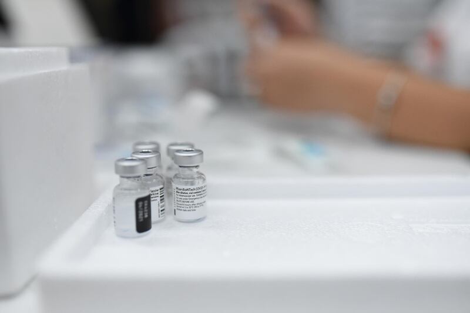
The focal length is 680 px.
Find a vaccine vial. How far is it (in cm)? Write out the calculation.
Pixel: (131, 199)
Edge pixels: (130, 157), (133, 237)
Size in the image = sqrt((133 - 130)^2 + (237 - 157)^2) = 80 px
Physical size: about 3.4 cm
Distance = focal length * physical size / size in the image = 680 * 3.4 / 80 = 28.9 cm
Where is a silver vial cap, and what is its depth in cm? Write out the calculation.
Pixel: (130, 167)
Edge pixels: (114, 167), (146, 167)
Size in the image = 146 - 114 = 32 px
Physical size: about 1.4 cm
Distance = focal length * physical size / size in the image = 680 * 1.4 / 32 = 29.7 cm
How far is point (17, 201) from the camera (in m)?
0.278
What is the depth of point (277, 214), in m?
0.323
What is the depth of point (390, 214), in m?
0.322
